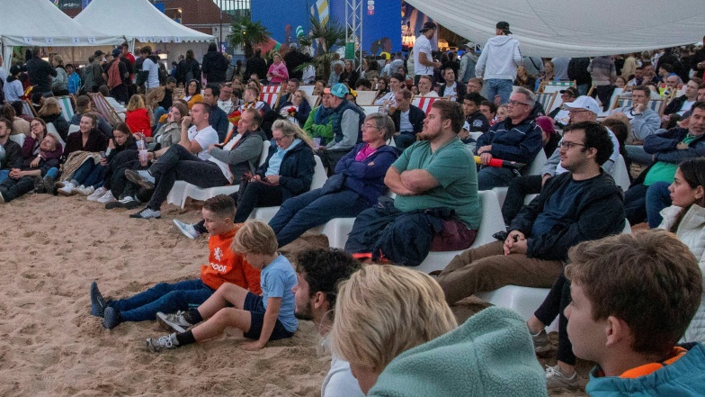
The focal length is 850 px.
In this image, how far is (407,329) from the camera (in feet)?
5.82

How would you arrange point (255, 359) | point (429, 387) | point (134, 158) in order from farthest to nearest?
1. point (134, 158)
2. point (255, 359)
3. point (429, 387)

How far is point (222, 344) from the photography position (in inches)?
178

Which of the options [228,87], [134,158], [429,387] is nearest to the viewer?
[429,387]

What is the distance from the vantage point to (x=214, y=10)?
43.2 metres

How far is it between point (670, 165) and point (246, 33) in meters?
22.6

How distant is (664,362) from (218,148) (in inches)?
267

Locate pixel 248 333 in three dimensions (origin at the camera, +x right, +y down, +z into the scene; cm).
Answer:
(-57, 72, 457)

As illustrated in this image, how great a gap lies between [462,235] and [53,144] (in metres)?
5.81

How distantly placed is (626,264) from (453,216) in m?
3.80

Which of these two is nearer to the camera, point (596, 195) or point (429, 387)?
point (429, 387)

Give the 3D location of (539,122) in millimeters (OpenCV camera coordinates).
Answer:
(1574, -676, 7959)

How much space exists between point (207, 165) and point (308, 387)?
4394 millimetres

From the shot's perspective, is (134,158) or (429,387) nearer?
(429,387)

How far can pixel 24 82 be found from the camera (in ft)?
48.9

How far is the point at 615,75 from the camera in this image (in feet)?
46.8

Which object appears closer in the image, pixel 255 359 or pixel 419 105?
pixel 255 359

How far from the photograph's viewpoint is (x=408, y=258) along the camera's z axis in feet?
17.4

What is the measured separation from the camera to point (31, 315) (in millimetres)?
4930

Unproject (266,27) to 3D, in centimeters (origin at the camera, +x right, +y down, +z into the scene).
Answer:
(-309, -605, 2997)

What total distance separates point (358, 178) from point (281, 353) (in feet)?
7.33

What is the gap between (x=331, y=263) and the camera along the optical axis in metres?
3.35

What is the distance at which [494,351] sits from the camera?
129cm
